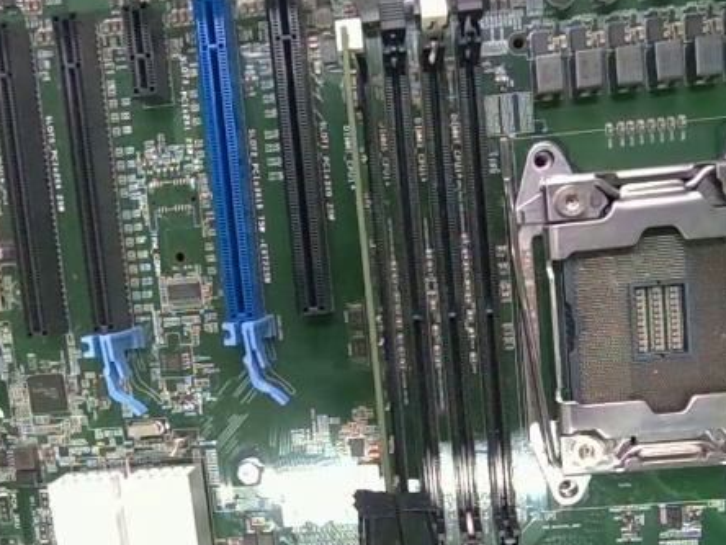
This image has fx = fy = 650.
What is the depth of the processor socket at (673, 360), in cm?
18.0
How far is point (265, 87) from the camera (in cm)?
18.4
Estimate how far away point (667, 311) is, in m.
0.178
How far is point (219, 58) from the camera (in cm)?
17.5
